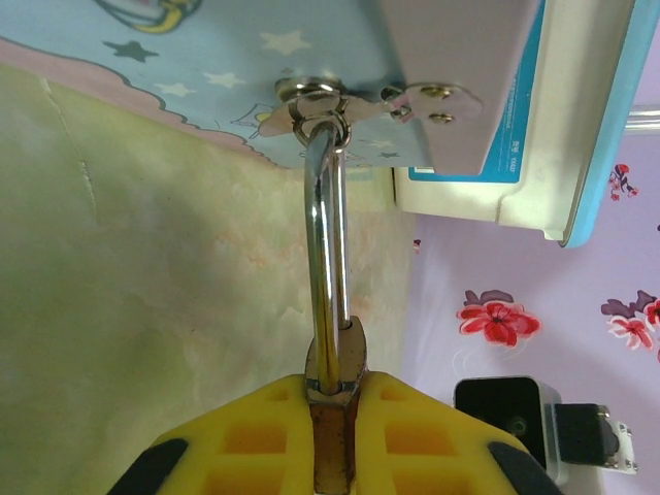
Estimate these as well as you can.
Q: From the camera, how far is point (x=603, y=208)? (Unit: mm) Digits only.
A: 652
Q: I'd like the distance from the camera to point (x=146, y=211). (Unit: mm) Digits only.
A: 93
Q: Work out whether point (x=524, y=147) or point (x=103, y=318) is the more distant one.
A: point (x=524, y=147)
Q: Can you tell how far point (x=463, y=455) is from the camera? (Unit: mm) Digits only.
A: 62
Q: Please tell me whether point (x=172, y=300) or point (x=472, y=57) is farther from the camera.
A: point (x=172, y=300)
